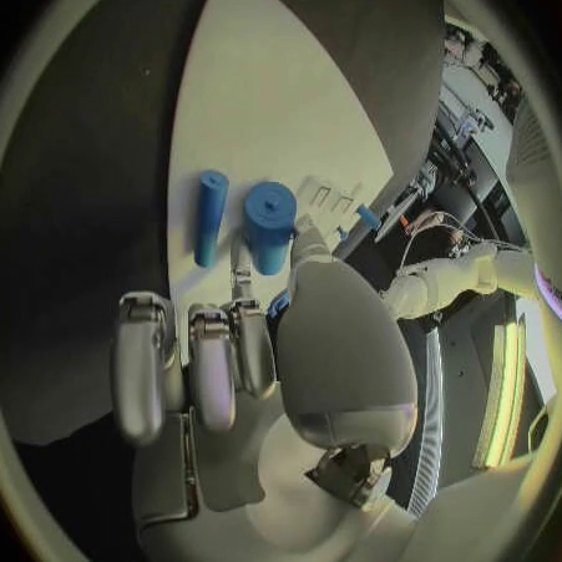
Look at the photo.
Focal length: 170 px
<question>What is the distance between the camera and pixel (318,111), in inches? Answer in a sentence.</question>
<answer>In this image, the depth of pixel (318,111) is roughly 3.5 in.</answer>
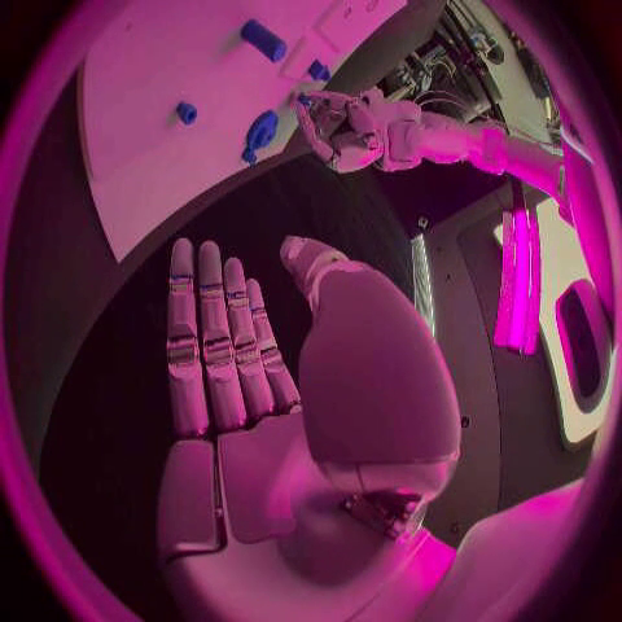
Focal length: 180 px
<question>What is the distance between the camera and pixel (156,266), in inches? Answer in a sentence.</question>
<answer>In this image, the depth of pixel (156,266) is roughly 7.7 in.</answer>
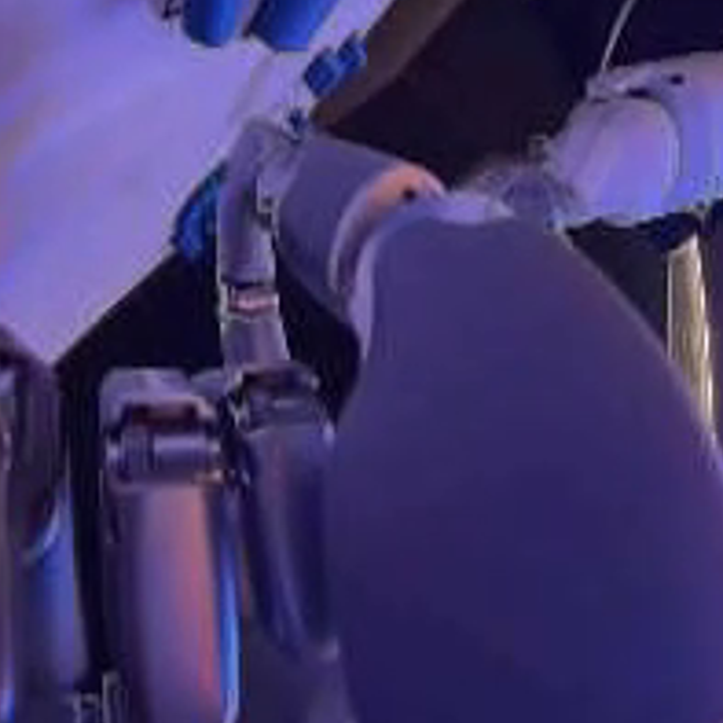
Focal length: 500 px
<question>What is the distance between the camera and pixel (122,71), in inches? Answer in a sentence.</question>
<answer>In this image, the depth of pixel (122,71) is roughly 5.3 in.</answer>
